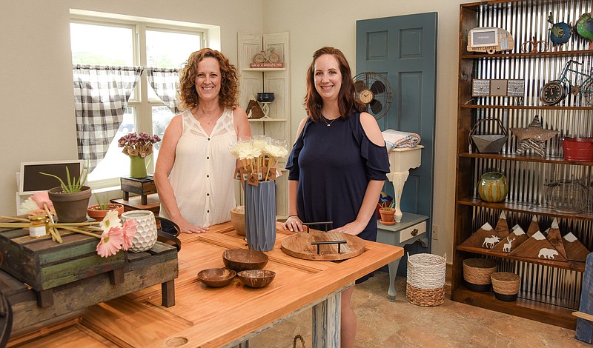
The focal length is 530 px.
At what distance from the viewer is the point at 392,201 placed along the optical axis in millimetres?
4578

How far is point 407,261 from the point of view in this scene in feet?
14.7

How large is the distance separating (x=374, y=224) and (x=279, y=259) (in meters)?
0.81

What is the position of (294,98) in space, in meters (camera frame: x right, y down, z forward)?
(-0.02, -0.78, 5.50)

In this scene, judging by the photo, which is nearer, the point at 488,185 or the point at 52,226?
the point at 52,226

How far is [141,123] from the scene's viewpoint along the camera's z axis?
4.92 metres

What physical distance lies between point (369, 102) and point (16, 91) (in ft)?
9.01

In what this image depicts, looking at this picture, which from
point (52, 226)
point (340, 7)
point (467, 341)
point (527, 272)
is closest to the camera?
point (52, 226)

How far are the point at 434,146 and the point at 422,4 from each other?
1193 mm

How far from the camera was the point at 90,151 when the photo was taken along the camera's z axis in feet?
14.7

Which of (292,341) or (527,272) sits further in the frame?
(527,272)

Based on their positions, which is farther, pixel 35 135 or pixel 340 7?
pixel 340 7

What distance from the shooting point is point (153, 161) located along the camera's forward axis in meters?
5.10

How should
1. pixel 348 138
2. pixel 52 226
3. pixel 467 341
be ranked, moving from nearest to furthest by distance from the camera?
1. pixel 52 226
2. pixel 348 138
3. pixel 467 341

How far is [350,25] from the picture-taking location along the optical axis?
4.95m

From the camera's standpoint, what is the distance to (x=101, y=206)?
1671 millimetres

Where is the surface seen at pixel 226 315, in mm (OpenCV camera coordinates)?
(-198, 400, 1507)

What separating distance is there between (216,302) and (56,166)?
110 inches

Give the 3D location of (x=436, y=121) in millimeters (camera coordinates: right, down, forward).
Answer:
(1174, -445, 4469)

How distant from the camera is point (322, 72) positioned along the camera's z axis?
2477 mm

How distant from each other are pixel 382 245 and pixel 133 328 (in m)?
1.15

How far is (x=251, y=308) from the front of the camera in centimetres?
156

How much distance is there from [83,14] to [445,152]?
318 centimetres
